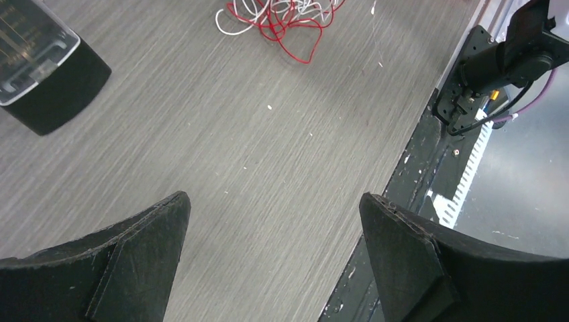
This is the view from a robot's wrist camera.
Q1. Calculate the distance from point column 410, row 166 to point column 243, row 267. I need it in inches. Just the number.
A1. 10.6

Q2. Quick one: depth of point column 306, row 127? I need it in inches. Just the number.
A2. 14.5

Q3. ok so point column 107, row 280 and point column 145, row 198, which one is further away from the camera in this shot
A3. point column 145, row 198

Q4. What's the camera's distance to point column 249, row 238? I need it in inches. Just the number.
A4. 12.8

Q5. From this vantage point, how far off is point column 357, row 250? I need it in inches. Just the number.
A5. 14.5

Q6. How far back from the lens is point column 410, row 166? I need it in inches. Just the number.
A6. 16.3

